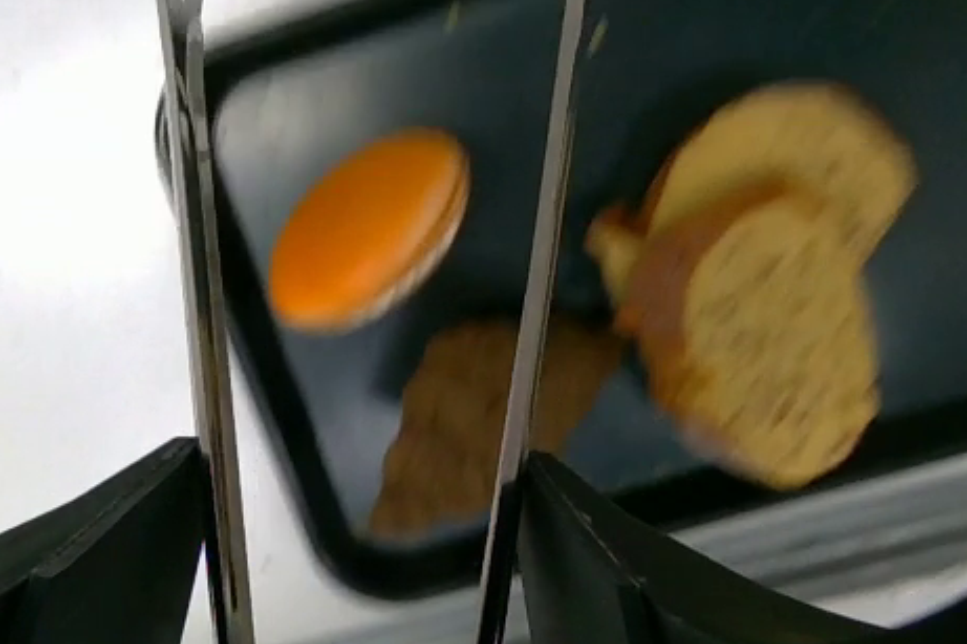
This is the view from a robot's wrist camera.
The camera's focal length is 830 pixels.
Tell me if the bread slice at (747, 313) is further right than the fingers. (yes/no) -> Yes.
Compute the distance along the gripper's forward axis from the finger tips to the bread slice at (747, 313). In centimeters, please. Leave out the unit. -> 11.7
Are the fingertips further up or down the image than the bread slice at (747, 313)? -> Down.
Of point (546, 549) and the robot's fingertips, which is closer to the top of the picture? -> The robot's fingertips.
